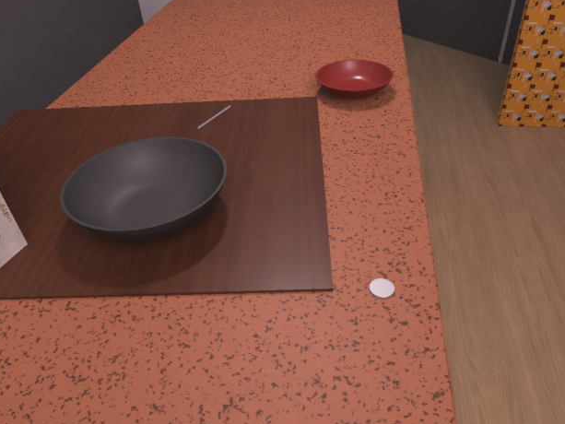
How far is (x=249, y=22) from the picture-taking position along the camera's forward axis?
0.966 meters

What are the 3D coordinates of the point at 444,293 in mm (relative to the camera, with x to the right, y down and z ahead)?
(533, 268, 1562)

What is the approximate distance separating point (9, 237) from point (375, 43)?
65.1cm

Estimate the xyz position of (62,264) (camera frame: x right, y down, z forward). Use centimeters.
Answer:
(-19.9, 4.7, 43.1)

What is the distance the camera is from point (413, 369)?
0.330 meters

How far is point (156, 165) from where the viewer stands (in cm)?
52.1

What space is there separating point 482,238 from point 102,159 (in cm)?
156.9

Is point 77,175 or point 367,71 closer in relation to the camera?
point 77,175

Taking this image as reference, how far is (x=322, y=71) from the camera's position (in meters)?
0.691

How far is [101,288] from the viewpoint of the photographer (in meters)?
0.405

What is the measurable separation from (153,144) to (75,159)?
0.401ft

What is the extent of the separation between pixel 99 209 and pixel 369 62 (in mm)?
442

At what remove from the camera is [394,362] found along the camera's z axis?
33.5cm

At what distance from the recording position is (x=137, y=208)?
48.3 cm

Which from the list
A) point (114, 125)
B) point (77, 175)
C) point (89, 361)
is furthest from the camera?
point (114, 125)

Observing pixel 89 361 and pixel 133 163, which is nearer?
pixel 89 361

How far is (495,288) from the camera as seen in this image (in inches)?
61.56
